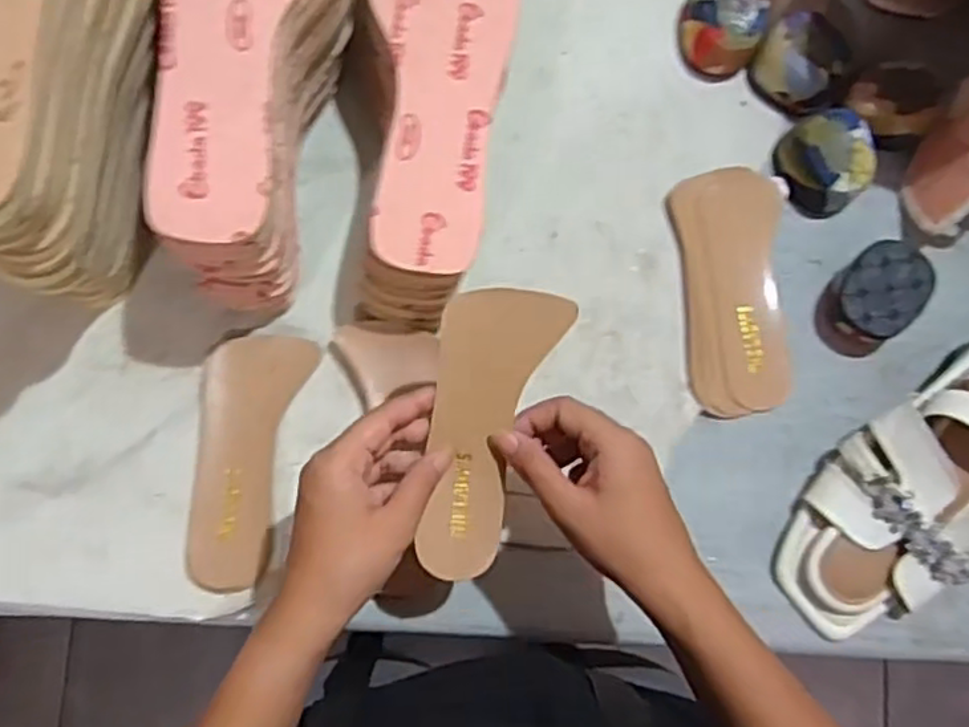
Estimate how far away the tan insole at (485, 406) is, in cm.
42.8
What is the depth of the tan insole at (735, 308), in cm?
53.2
